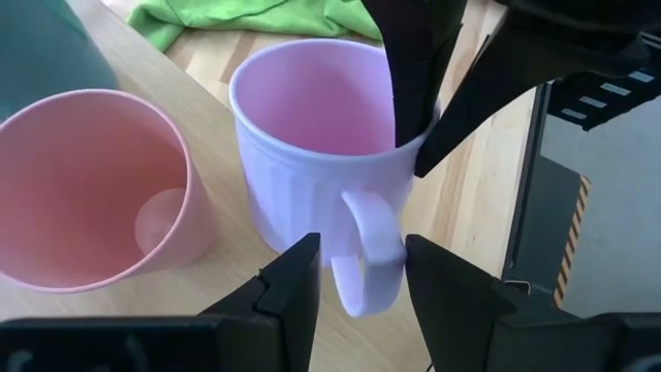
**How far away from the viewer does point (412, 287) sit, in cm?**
9.7cm

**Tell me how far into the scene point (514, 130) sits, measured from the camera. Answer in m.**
0.449m

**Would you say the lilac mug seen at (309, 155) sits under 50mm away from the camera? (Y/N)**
N

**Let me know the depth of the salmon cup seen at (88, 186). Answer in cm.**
16.7cm

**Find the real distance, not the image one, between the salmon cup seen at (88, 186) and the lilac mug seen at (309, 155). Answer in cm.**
13.3cm

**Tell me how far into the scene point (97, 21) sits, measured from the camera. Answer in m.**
0.263m

